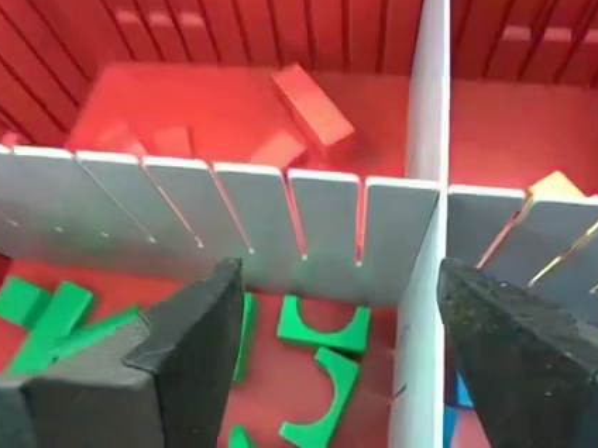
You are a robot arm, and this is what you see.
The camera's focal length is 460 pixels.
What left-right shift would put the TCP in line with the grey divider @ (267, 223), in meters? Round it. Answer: left 0.03 m
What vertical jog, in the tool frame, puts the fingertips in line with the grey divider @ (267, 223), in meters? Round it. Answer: down 0.04 m
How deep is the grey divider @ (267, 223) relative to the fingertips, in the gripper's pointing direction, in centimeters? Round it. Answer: 12 cm
